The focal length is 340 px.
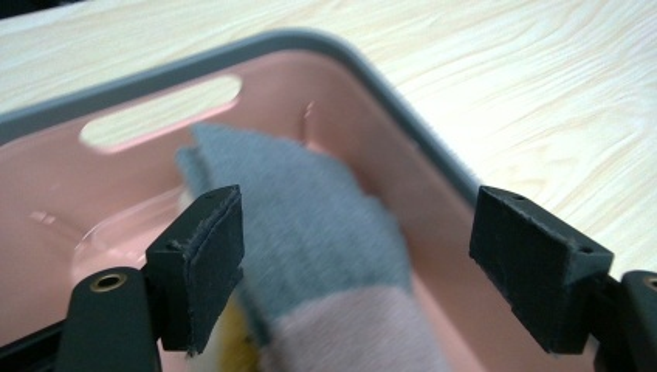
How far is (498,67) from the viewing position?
31.3 cm

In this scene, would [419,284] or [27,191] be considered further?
[419,284]

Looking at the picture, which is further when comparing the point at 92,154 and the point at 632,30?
the point at 632,30

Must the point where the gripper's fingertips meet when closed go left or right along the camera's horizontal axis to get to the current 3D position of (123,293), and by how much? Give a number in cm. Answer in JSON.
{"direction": "left", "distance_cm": 4.6}

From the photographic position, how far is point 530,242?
0.253ft

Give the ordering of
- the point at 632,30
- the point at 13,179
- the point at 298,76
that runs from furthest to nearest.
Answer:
1. the point at 632,30
2. the point at 298,76
3. the point at 13,179

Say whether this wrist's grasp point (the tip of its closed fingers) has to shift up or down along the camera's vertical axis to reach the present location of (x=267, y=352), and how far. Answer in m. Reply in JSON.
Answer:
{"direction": "down", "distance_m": 0.070}

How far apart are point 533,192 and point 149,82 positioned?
257mm

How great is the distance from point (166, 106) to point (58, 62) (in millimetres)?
105

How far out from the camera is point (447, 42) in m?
0.324

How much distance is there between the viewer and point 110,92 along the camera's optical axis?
148mm

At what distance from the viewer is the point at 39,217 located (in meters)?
0.166

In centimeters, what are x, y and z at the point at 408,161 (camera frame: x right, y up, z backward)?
(4.0, 1.2, -16.8)

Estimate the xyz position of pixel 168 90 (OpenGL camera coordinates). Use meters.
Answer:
(-0.076, 0.045, -0.158)

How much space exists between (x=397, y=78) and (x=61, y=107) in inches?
9.43

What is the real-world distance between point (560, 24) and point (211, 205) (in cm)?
42.7

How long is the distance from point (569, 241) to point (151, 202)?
215 millimetres

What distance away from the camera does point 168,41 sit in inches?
11.72

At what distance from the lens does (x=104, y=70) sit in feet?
0.905

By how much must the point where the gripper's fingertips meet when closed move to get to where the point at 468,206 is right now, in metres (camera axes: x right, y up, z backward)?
(0.050, -0.001, -0.030)

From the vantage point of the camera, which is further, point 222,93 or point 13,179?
point 222,93

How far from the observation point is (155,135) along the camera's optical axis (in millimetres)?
180

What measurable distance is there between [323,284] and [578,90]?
0.988 feet

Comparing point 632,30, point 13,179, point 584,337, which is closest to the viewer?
point 584,337

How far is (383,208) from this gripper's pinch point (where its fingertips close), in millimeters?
98

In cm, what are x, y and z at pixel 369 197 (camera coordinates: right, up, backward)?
(2.6, -0.7, -21.2)

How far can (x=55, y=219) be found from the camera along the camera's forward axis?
0.175m
